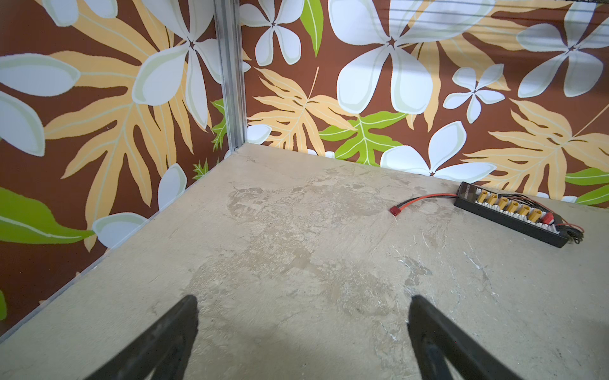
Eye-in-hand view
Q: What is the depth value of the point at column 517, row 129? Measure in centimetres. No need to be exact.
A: 41
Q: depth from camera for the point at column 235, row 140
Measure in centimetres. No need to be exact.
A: 54
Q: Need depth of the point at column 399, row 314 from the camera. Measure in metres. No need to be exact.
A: 0.22
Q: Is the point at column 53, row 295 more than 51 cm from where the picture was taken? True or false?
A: False.
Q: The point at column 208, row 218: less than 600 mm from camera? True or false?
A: True.
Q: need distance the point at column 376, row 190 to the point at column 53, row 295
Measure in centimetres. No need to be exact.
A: 46
